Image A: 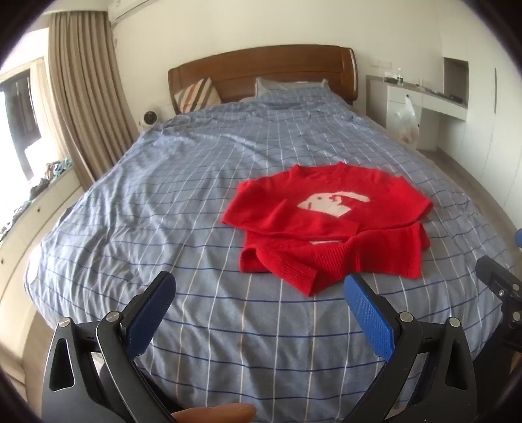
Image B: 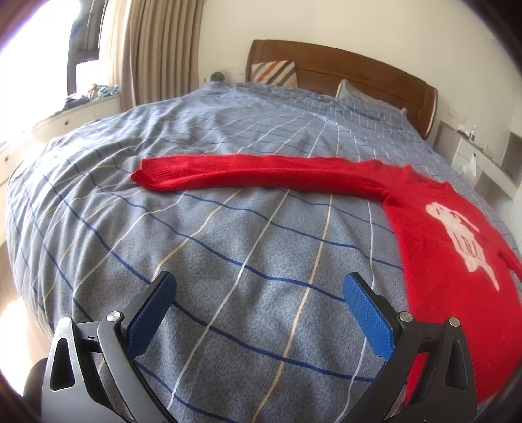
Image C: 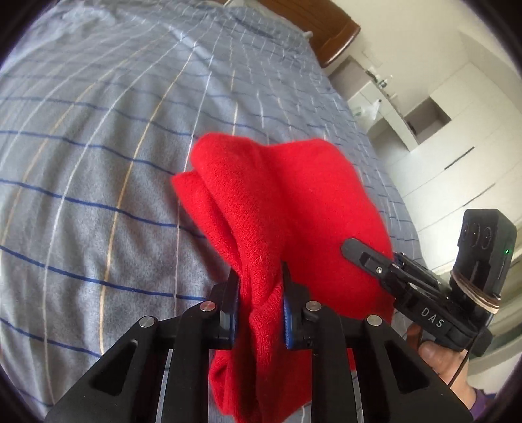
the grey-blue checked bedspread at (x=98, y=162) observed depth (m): 0.121
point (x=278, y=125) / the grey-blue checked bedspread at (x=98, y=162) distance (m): 0.252
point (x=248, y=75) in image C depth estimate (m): 0.352
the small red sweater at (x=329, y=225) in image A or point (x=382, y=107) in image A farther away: point (x=382, y=107) in image A
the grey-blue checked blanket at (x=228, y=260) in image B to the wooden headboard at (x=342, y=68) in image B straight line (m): 1.869
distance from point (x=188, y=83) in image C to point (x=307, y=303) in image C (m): 0.304
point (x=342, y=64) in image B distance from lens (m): 1.245
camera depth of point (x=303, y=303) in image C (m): 0.079
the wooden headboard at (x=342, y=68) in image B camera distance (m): 1.265
